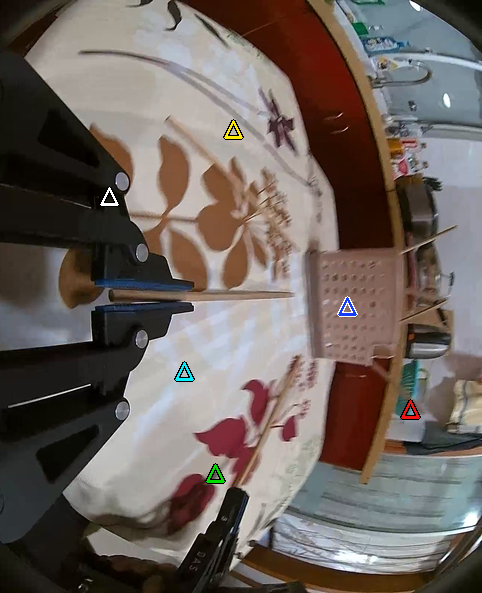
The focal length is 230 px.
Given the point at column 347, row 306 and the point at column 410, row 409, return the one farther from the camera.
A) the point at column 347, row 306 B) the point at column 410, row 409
B
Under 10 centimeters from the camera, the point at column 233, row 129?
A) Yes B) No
B
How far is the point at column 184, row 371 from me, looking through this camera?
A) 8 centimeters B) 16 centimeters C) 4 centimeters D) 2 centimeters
B
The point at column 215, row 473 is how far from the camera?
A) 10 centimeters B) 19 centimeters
B
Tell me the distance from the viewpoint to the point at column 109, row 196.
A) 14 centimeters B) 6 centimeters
B
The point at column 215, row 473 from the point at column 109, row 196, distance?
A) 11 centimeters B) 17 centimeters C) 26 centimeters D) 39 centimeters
C
